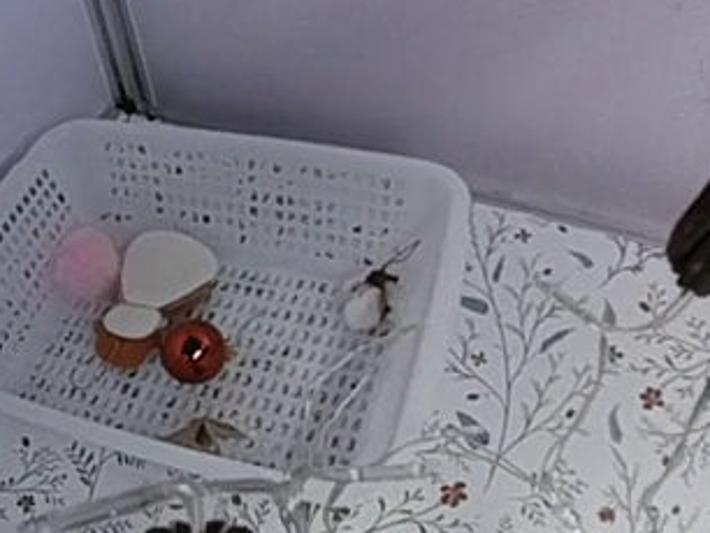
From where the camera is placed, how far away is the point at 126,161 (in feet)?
2.030

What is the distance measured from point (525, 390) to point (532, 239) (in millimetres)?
145

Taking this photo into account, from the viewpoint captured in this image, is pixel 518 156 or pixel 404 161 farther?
pixel 518 156

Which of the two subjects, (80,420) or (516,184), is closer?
(80,420)

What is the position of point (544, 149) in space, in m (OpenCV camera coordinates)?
(0.172, -0.101, 0.697)

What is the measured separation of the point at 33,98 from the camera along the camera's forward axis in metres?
0.701

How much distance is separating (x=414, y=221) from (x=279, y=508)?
0.739ft

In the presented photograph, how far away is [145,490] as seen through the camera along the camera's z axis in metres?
0.517

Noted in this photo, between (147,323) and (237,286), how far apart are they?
0.082 meters

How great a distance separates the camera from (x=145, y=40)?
772 mm

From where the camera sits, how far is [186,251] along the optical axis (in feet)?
2.037

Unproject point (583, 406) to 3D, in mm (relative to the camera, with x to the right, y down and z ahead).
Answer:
(165, 102, 552)

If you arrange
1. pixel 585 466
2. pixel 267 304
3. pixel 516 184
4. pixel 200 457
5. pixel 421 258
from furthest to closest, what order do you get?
pixel 516 184 → pixel 267 304 → pixel 421 258 → pixel 585 466 → pixel 200 457

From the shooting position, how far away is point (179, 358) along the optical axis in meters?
0.538

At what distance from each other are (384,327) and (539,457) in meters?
0.150

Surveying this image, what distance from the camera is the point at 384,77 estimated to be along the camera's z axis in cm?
70.3

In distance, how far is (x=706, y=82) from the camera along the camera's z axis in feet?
1.930

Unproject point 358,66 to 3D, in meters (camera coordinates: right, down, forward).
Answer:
(0.005, -0.180, 0.702)

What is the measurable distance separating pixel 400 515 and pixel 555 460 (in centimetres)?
11.2

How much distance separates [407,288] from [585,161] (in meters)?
0.231

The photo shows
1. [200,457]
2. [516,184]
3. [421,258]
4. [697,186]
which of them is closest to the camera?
[200,457]

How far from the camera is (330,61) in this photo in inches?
27.96

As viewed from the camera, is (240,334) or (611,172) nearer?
(240,334)
